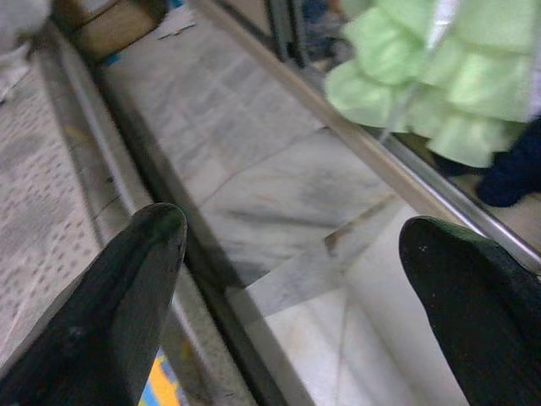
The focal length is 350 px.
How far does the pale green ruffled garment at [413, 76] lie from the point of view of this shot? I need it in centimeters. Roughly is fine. about 55 centimeters
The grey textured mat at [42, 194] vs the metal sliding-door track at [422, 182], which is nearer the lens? the grey textured mat
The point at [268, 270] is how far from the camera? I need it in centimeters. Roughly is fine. about 81 centimeters
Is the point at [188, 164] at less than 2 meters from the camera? yes
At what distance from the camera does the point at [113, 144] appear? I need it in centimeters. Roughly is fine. about 64 centimeters
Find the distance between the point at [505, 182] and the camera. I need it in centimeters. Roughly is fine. about 50 centimeters
